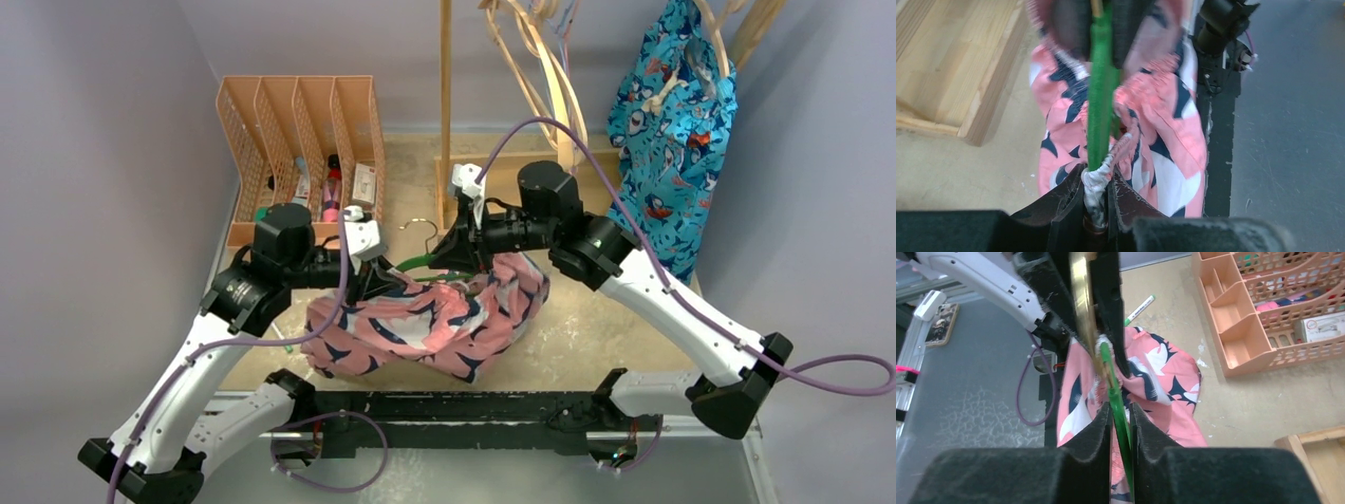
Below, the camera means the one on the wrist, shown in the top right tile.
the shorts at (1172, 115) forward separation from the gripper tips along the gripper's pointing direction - 6.5 centimetres
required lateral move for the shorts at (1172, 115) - Right
